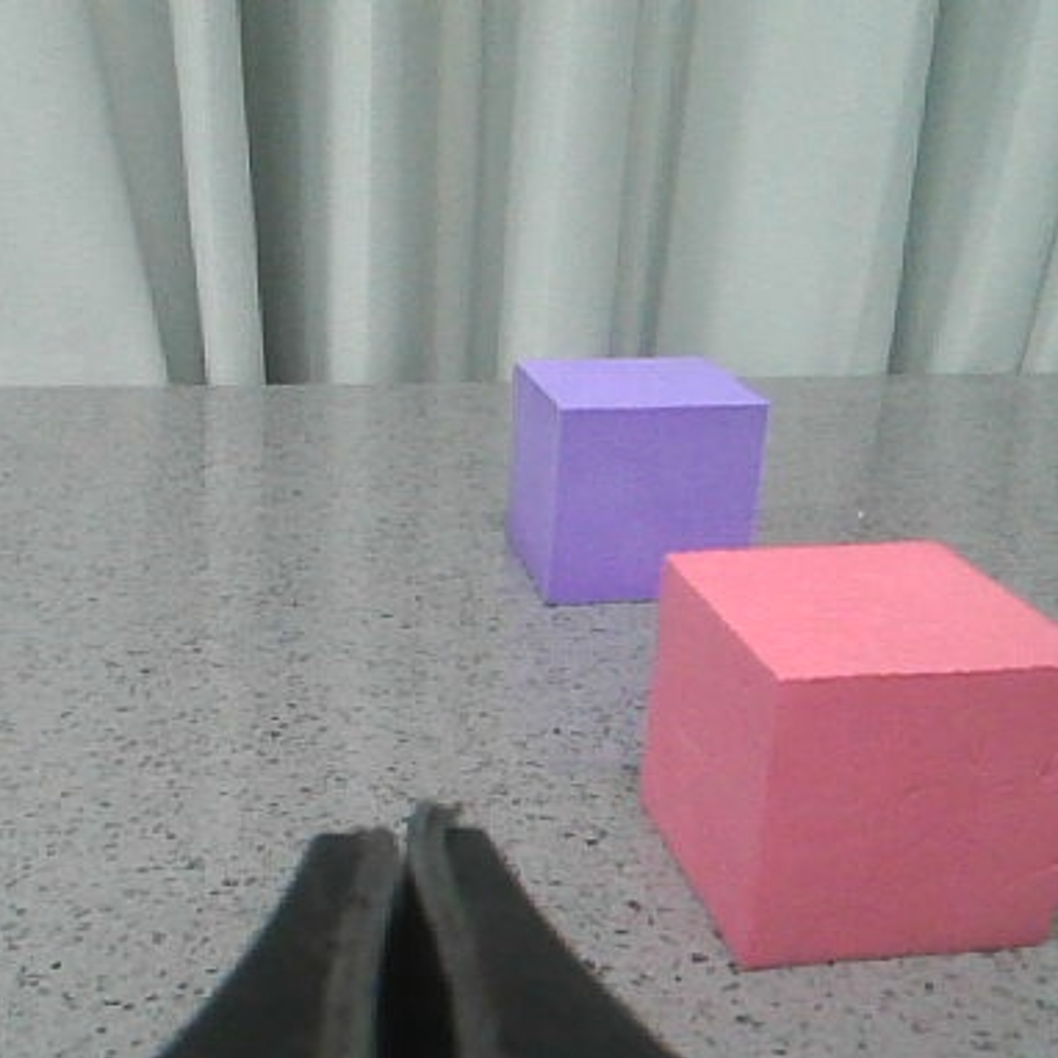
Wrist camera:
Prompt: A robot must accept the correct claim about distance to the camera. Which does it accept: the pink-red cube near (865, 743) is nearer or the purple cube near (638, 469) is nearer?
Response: the pink-red cube is nearer

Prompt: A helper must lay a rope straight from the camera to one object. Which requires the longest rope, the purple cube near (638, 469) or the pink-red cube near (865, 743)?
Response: the purple cube

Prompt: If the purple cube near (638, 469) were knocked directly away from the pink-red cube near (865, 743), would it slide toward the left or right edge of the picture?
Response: left

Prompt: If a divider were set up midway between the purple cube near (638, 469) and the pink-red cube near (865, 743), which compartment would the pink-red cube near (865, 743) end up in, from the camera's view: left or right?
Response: right

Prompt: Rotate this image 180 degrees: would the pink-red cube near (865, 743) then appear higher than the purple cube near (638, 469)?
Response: yes

